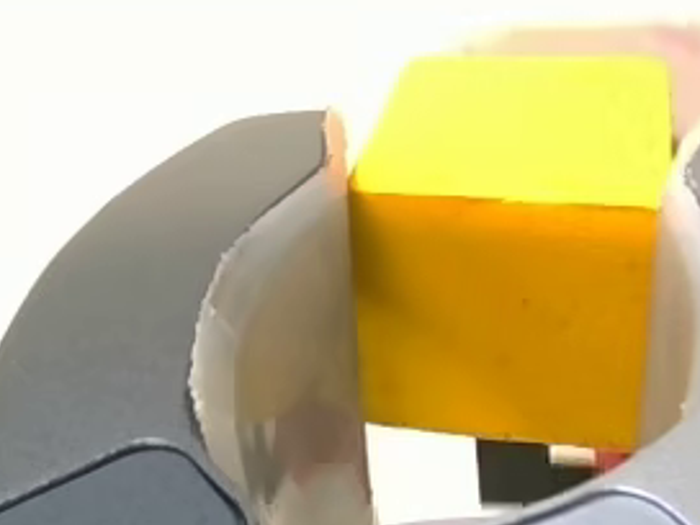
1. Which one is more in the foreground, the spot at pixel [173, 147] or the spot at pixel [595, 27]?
the spot at pixel [595, 27]
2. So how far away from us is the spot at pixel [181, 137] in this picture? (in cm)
22.0cm
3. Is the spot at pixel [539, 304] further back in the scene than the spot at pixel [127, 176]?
no
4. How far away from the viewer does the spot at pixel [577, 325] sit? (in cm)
11.9cm
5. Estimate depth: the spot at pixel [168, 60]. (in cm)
21.0cm
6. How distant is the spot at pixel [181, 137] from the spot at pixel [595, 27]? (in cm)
9.1cm
